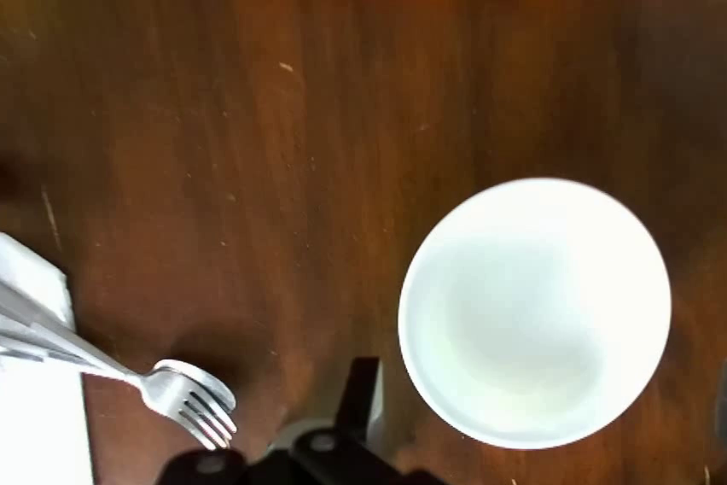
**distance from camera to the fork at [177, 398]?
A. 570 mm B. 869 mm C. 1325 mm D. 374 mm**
D. 374 mm

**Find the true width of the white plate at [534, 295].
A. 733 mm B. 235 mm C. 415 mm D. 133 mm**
D. 133 mm

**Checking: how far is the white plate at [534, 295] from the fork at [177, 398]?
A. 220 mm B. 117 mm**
A. 220 mm

